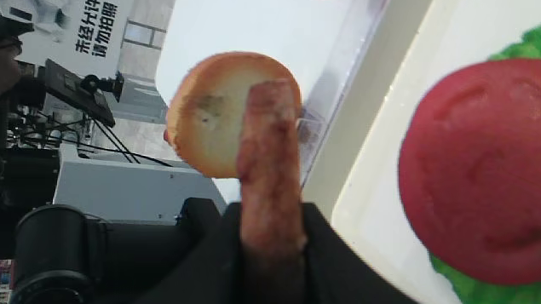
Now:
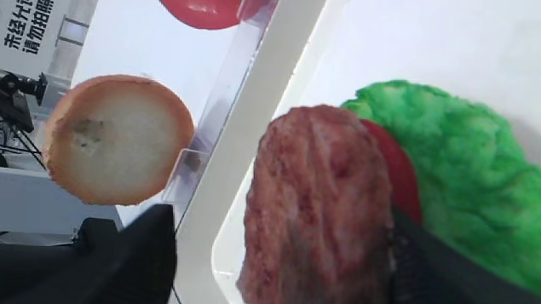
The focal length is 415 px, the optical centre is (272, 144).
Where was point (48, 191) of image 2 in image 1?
[133, 180]
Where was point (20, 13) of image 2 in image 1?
[88, 19]
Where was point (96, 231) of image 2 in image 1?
[199, 209]
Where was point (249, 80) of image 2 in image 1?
[371, 43]
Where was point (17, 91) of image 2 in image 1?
[97, 90]
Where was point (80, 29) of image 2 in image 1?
[140, 30]
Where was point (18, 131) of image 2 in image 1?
[101, 127]
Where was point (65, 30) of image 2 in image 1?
[128, 32]
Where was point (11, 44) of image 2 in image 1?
[82, 49]
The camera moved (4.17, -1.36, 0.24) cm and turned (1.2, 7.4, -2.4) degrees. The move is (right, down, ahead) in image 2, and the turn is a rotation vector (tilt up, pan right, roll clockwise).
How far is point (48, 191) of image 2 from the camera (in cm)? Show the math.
Match in image 1: (133, 180)
Lens distortion: small
With the camera's turn undone = (133, 180) rotated by (-1.2, -7.4, 2.4) degrees = (68, 184)
Disparity in x = 68 − 48 = 20 px
Pixels from centre = 68 − 272 = -204 px
Depth = (focal length × move right − pixels from centre × move ahead) ÷ disparity = (415 × 4.17 − (-204) × 0.24) ÷ 20 = (1730.55 − (-48.96)) ÷ 20 = 1779.51 ÷ 20 = 89.0 cm
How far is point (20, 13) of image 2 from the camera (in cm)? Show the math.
Match in image 1: (88, 19)
Lens distortion: small
With the camera's turn undone = (88, 19) rotated by (-1.2, -7.4, 2.4) degrees = (27, 11)
Disparity in x = 27 − 20 = 7 px, too small to triangulate
Depth by eye ≈ 276.9 cm
